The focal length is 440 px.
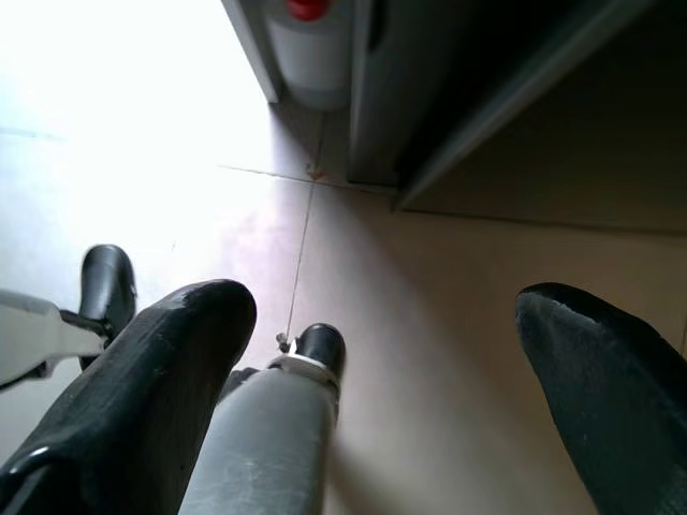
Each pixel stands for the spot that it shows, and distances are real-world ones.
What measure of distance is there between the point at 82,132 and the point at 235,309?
69.0 centimetres

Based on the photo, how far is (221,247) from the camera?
2.061 ft

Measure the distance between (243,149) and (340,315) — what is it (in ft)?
0.91

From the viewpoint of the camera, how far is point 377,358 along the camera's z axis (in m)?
0.61

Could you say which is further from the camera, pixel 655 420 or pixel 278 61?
pixel 278 61

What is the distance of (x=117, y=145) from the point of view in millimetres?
638

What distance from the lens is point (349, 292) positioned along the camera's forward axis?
0.61m

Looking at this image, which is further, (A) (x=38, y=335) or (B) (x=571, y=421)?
(A) (x=38, y=335)

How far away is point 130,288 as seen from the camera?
576 mm

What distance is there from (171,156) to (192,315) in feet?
2.04

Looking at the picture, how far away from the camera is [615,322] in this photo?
7.4 centimetres

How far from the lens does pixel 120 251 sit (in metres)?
0.60

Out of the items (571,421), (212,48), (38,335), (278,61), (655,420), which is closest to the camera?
(655,420)

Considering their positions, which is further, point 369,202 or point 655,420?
point 369,202

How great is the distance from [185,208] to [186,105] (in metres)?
0.15

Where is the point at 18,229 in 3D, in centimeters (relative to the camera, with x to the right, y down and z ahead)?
(-50.0, -3.6, 65.2)

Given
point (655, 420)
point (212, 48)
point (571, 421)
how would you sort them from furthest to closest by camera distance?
point (212, 48) → point (571, 421) → point (655, 420)

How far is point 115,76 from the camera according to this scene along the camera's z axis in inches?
25.11

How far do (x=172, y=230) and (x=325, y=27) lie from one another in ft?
1.21

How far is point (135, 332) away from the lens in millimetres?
70

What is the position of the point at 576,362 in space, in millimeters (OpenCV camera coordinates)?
(42, 20, 80)

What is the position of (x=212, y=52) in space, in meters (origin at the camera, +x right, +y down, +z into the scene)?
(-0.197, -0.293, 0.626)
